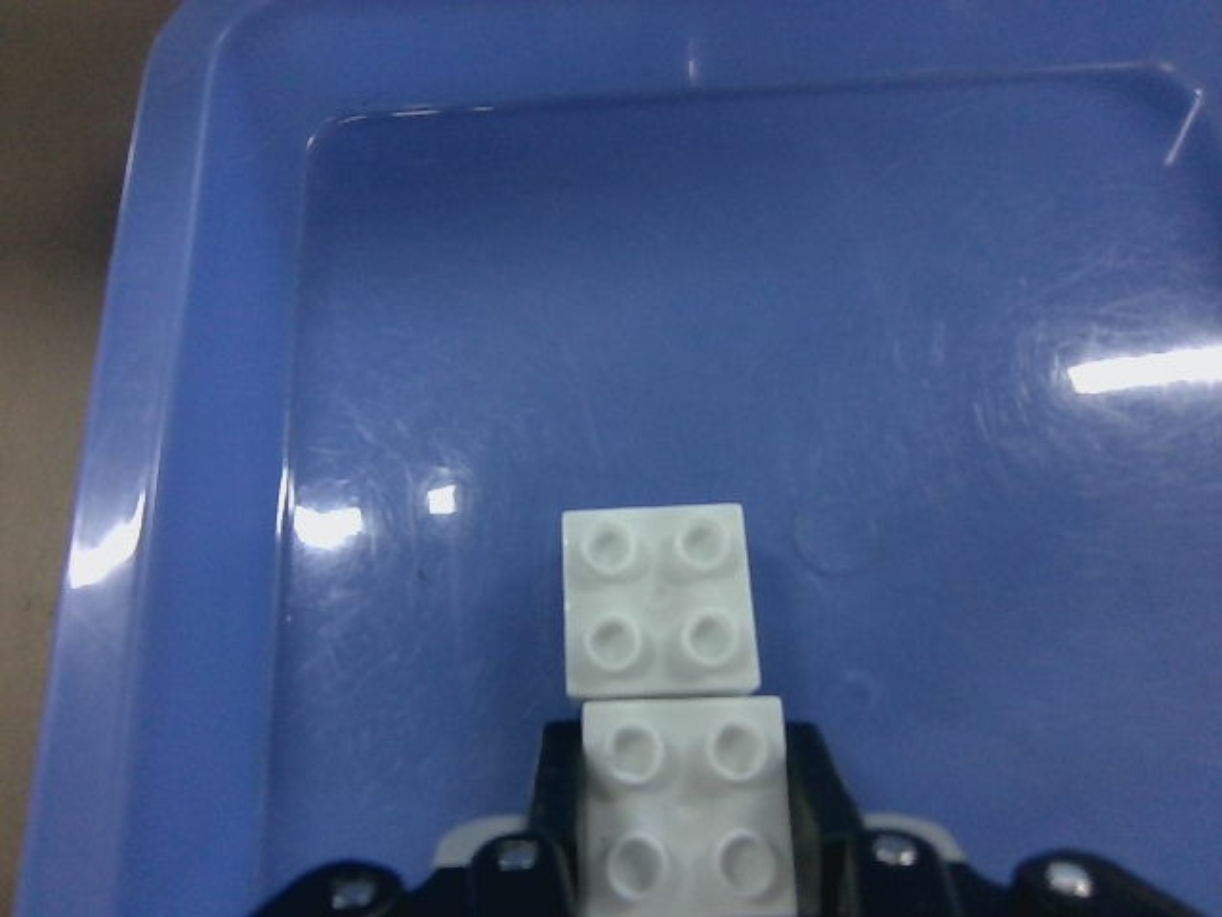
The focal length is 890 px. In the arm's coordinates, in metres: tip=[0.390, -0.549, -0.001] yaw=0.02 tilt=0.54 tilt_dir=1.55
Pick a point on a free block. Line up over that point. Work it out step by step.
Free block: pixel (659, 598)
Going straight down, the gripper lands at: (680, 778)
Gap right in the image ≈ -0.004 m
Gap up in the image ≈ 0.027 m
Image right, in the arm's axes = (cos(yaw), sin(yaw)) = (cos(0.02), sin(0.02)) = (1.000, 0.020)
Image up, in the arm's axes = (-sin(yaw), cos(yaw)) = (-0.020, 1.000)
Move = gap right * image right + gap up * image up = -0.004 * (1.000, 0.020) + 0.027 * (-0.020, 1.000) = (-0.005, 0.027) m
Target = tip + move = (0.390, -0.549) + (-0.005, 0.027) = (0.385, -0.522) m
Distance to move = sqrt((-0.005)^2 + 0.027^2) = 0.027 m
Lined up already (within 0.02 m)? 0.027 >= 0.02, so no
